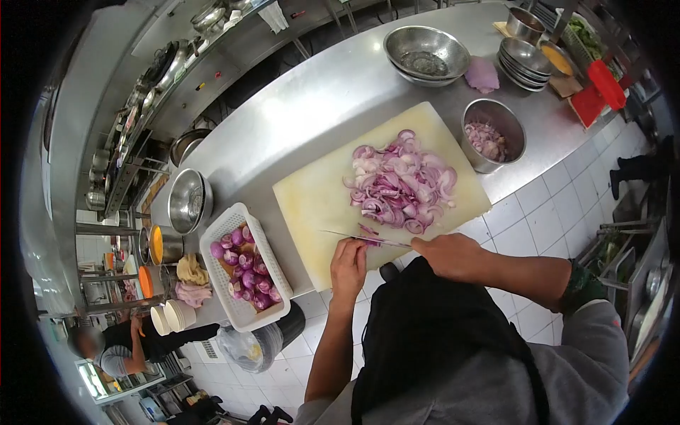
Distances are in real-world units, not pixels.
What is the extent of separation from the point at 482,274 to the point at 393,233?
0.23 m

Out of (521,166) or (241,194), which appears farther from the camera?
(241,194)

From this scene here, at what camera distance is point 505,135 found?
435 mm

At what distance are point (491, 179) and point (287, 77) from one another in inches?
28.73

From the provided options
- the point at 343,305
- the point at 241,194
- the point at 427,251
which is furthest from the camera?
the point at 241,194

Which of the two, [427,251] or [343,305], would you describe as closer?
[427,251]

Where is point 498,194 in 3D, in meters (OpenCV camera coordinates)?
(0.354, -0.049, 0.448)

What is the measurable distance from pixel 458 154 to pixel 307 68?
0.58 m

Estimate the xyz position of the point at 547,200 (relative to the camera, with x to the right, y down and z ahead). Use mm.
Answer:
(1540, -112, 1221)

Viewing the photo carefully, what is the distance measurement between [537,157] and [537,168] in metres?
0.03

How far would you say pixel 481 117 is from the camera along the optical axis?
44.7 centimetres

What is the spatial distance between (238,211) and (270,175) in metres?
0.15

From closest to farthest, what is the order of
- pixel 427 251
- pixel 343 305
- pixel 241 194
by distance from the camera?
pixel 427 251
pixel 343 305
pixel 241 194

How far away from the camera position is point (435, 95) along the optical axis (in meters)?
0.53

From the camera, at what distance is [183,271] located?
0.64 metres

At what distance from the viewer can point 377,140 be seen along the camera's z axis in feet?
1.65

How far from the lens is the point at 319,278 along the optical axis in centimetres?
50.5

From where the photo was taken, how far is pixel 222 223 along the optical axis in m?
0.56

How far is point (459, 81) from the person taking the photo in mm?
493

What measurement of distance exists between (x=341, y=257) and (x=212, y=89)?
6.397 feet

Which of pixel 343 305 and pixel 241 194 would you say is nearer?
pixel 343 305

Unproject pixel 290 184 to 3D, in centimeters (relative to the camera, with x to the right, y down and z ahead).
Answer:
(-16.6, -8.1, 55.5)

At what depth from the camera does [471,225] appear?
1.27 metres
